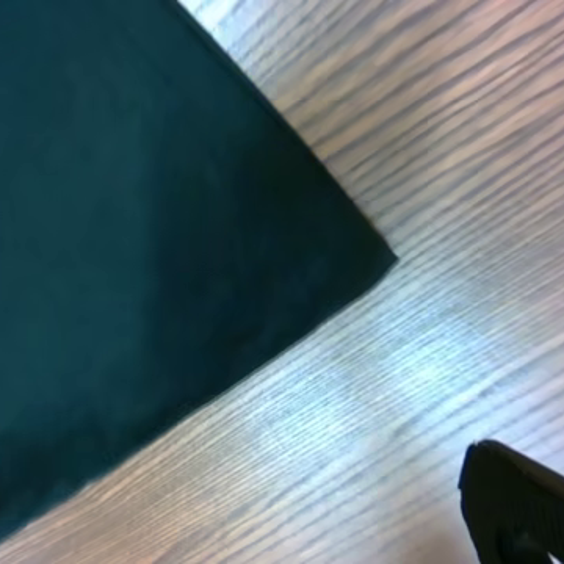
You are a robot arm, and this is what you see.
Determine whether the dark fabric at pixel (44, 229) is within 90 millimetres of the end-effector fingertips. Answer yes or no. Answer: No.
